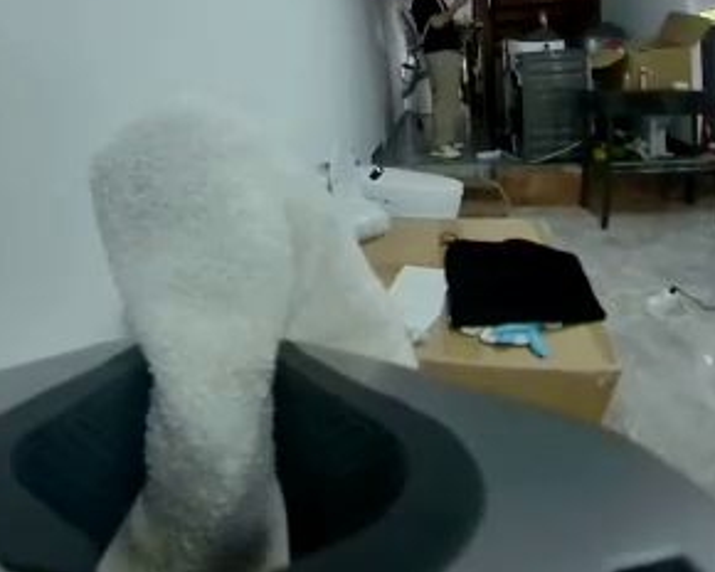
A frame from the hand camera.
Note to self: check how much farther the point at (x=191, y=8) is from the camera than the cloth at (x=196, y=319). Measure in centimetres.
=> 57.8 centimetres
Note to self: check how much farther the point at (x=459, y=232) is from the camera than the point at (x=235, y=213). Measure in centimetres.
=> 86.4 centimetres
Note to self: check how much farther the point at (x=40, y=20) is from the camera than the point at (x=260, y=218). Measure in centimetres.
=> 22.6 centimetres
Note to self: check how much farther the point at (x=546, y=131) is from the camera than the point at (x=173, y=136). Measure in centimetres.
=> 276.8 centimetres
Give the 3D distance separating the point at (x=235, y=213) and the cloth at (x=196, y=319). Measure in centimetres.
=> 3.0 centimetres
